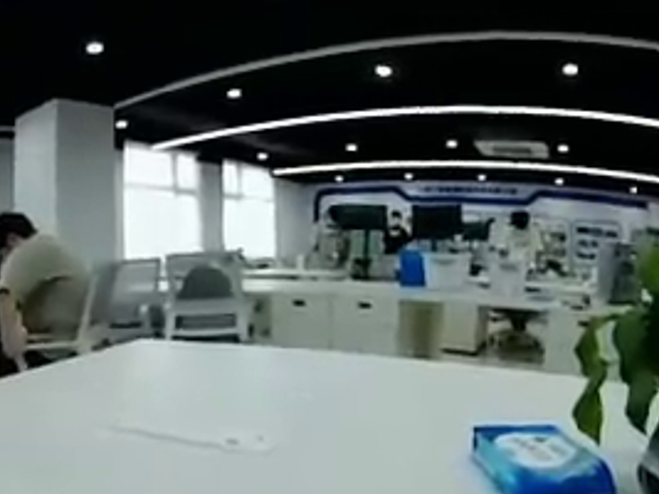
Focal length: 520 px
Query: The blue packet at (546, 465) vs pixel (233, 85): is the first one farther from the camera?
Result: No
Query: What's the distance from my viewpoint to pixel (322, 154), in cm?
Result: 630.8 cm
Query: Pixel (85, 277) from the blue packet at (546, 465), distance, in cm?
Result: 204.0 cm
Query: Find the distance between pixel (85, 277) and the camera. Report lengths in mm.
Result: 2059 mm
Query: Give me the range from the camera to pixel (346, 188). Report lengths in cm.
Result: 633.9 cm
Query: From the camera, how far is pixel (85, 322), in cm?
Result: 198.8 cm
